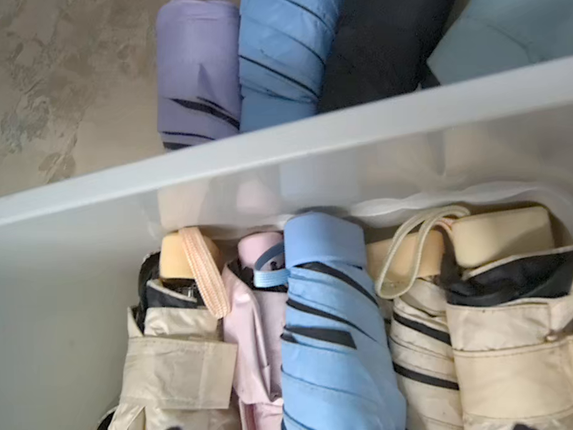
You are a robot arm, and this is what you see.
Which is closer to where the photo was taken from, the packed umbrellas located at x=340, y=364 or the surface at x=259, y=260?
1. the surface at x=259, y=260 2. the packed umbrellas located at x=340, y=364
2. the packed umbrellas located at x=340, y=364
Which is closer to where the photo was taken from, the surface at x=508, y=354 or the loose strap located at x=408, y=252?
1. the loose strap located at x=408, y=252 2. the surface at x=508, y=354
2. the surface at x=508, y=354
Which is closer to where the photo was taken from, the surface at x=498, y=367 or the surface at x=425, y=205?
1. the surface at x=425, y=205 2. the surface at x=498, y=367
2. the surface at x=498, y=367
